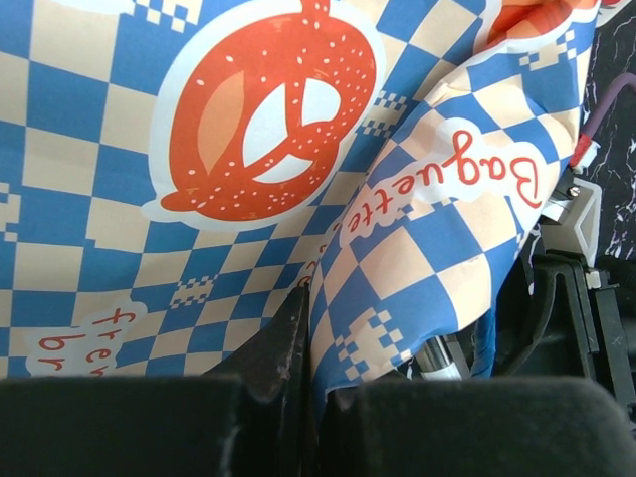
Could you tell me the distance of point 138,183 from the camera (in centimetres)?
10.9

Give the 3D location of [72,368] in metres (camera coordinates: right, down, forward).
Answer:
(-0.080, 0.042, 0.140)

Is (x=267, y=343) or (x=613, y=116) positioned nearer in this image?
(x=267, y=343)

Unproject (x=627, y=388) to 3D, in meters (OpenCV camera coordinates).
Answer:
(0.164, 0.080, 0.227)

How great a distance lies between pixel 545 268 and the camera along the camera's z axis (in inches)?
9.09

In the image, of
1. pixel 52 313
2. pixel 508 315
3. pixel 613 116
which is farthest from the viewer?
pixel 613 116

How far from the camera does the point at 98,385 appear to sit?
0.112ft

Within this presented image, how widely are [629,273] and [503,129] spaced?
19.4 cm

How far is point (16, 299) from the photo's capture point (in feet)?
0.373

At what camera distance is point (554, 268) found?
0.740 ft

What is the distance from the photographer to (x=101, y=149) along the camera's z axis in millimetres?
100

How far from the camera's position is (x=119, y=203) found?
0.110 metres

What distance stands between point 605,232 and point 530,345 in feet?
0.980

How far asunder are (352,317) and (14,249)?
0.083 metres

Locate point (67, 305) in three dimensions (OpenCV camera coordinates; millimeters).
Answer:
(-71, 19, 123)

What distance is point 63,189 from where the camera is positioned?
0.332 ft

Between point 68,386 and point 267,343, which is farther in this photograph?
point 267,343

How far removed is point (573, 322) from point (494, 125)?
0.519ft

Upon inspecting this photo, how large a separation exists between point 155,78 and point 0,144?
3.5 centimetres

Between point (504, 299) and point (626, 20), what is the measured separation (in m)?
0.297

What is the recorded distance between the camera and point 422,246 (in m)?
0.100

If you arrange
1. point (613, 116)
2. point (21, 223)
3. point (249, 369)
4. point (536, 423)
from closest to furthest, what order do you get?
point (536, 423), point (249, 369), point (21, 223), point (613, 116)

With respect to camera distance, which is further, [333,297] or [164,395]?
[333,297]
